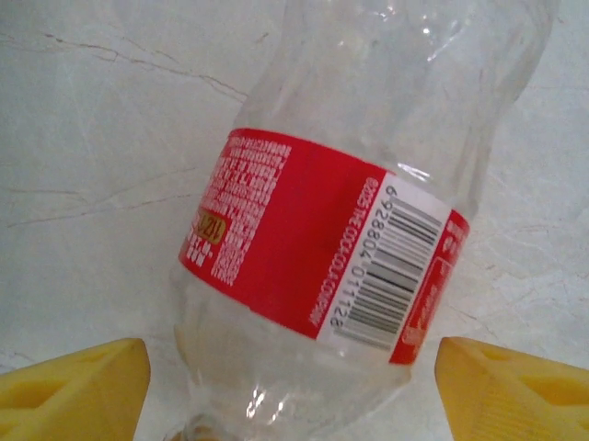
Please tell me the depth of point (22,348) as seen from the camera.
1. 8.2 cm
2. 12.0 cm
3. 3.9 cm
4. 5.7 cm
2. 12.0 cm
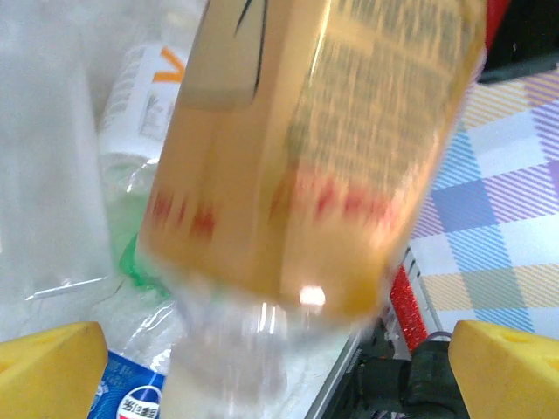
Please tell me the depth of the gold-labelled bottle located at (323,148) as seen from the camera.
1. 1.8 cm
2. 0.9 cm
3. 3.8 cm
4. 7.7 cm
4. 7.7 cm
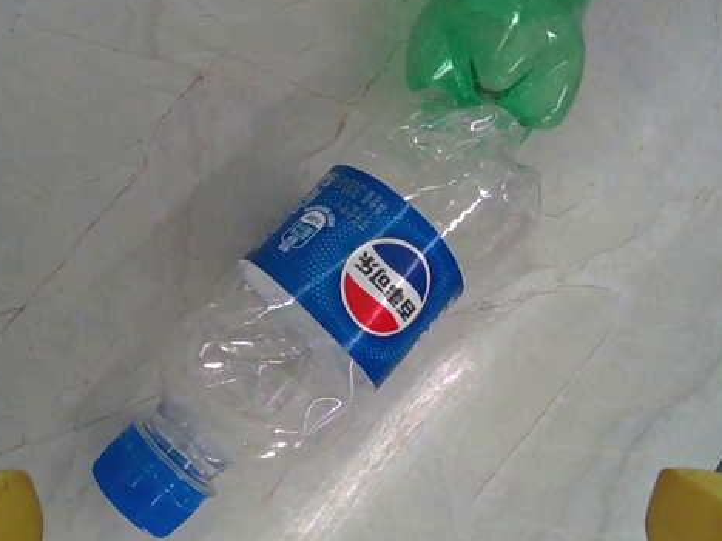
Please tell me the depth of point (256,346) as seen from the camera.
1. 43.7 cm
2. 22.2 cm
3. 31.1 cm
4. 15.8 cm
4. 15.8 cm
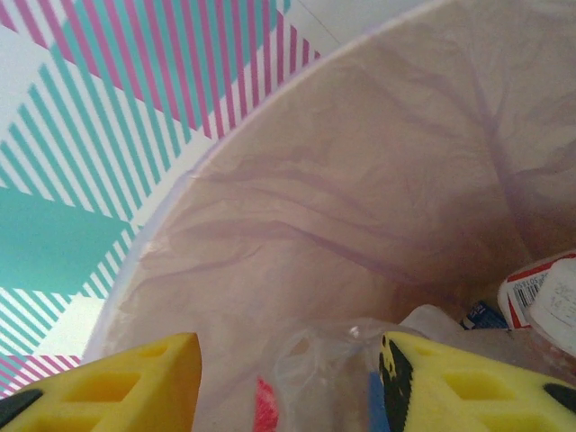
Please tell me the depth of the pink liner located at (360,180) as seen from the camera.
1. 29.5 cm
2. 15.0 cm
2. 15.0 cm
